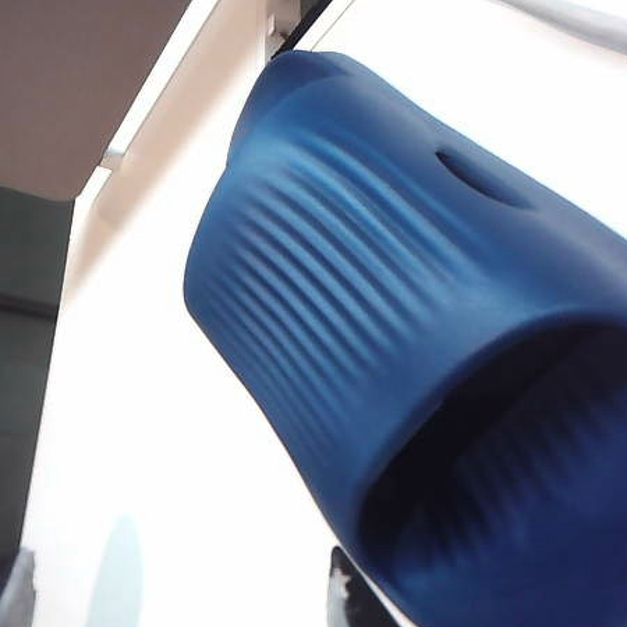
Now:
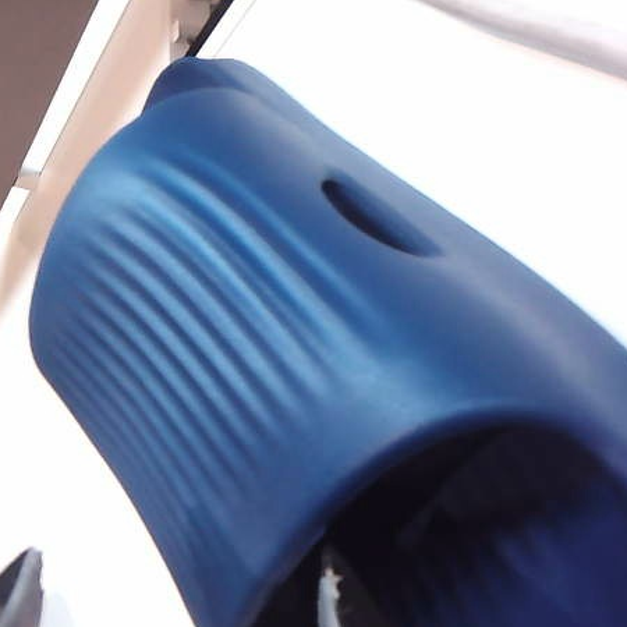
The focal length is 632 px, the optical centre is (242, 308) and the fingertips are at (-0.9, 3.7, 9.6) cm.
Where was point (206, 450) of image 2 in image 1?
[344, 352]
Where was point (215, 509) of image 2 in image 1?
[349, 395]
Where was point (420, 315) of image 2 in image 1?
[518, 251]
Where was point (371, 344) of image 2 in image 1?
[485, 267]
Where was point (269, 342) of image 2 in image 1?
[403, 268]
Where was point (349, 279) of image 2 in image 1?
[465, 221]
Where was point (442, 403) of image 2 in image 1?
[541, 305]
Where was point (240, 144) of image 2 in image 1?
[369, 121]
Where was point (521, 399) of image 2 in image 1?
[600, 304]
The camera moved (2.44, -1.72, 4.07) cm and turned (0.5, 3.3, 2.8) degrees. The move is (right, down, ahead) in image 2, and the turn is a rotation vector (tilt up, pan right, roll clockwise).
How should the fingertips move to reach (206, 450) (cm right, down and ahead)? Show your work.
Same point in image 1: (344, 352)
Lens distortion: small
Without the rotation = (344, 352) rotated by (-0.5, -3.3, -2.8) degrees = (309, 353)
Shift in x = 309 − 206 = 103 px
Pixels from centre = 309 − 242 = 67 px
Depth = (focal length × move right − pixels from centre × move ahead) ÷ shift = (632 × 2.44 − 67 × 4.07) ÷ 103 = (1542.08 − 272.69) ÷ 103 = 1269.39 ÷ 103 = 12.3 cm
Right of the camera = (x − centre x) × depth ÷ focal length = (206 − 242) × 12.3 ÷ 632 = -0.7 cm
Down from the camera = (y − centre y) × depth ÷ focal length = (450 − 308) × 12.3 ÷ 632 = 2.8 cm
From the fingertips = (right, down, depth) − fingertips = (-0.7, 2.8, 12.3) − (-0.9, 3.7, 9.6) = (0.2, -0.9, 2.7) cm
Is that point where the fingertips would close? no
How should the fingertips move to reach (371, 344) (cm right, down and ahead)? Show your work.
Same point in image 1: (485, 267)
Lens distortion: small
Without the rotation = (485, 267) rotated by (-0.5, -3.3, -2.8) degrees = (442, 263)
Shift in y = 263 − 344 = -81 px
Pixels from centre = 263 − 308 = -45 px
Depth = (focal length × move down − pixels from centre × move ahead) ÷ shift = (632 × (-1.72) − (-45) × 4.07) ÷ (-81) = (-1087.04 − (-183.15)) ÷ (-81) = -903.89 ÷ (-81) = 11.2 cm
Right of the camera = (x − centre x) × depth ÷ focal length = (371 − 242) × 11.2 ÷ 632 = 2.3 cm
Down from the camera = (y − centre y) × depth ÷ focal length = (344 − 308) × 11.2 ÷ 632 = 0.6 cm
From the fingertips = (right, down, depth) − fingertips = (2.3, 0.6, 11.2) − (-0.9, 3.7, 9.6) = (3.2, -3.1, 1.6) cm
Is that point where the fingertips would close? no
